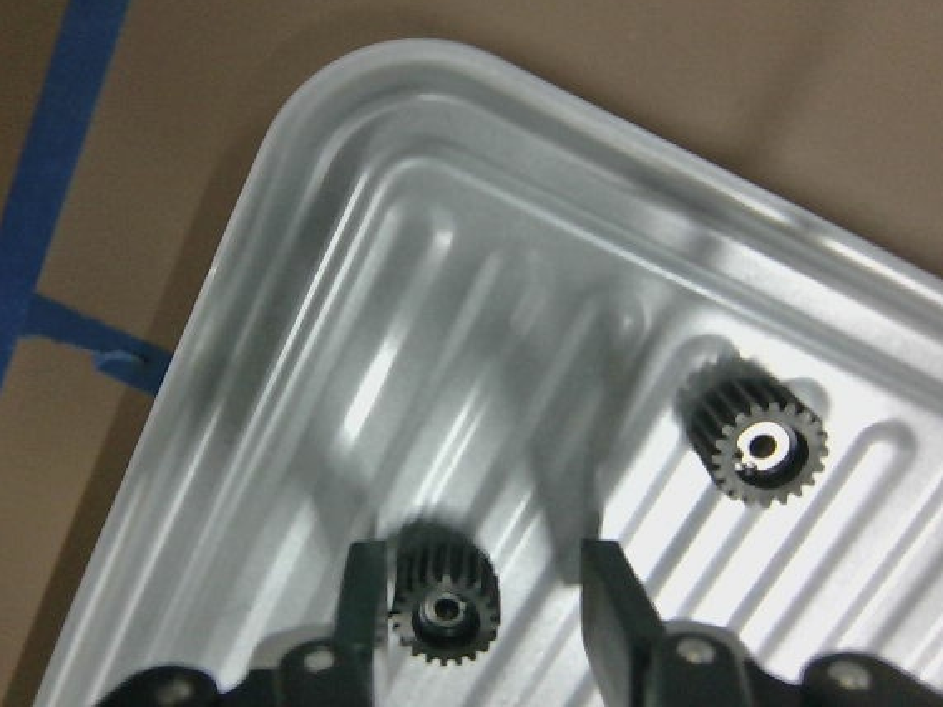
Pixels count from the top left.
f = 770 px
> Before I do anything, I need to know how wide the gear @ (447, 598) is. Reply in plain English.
For the gear @ (447, 598), the width is 2.0 centimetres.
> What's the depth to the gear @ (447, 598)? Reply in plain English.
Looking through the camera, the gear @ (447, 598) is about 15.3 centimetres away.
